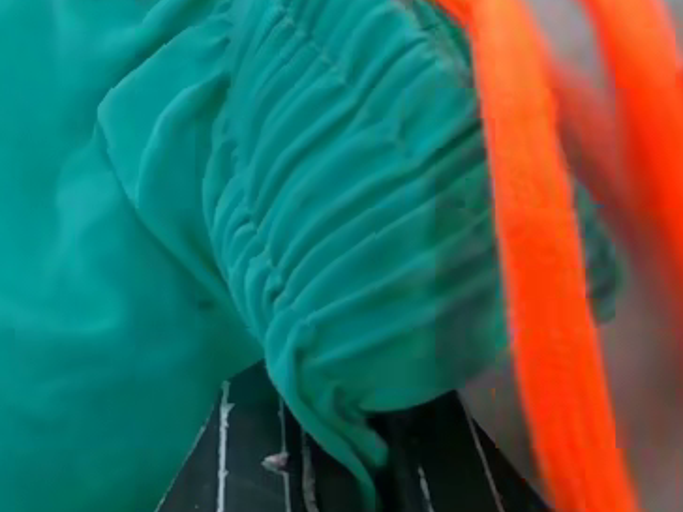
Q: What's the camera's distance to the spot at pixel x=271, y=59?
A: 3.1 in
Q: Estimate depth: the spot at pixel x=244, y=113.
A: 3.1 in
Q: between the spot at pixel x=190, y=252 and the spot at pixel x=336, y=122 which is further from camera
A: the spot at pixel x=190, y=252
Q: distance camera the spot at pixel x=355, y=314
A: 2.5 in
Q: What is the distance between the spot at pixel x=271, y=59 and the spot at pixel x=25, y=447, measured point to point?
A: 2.1 in
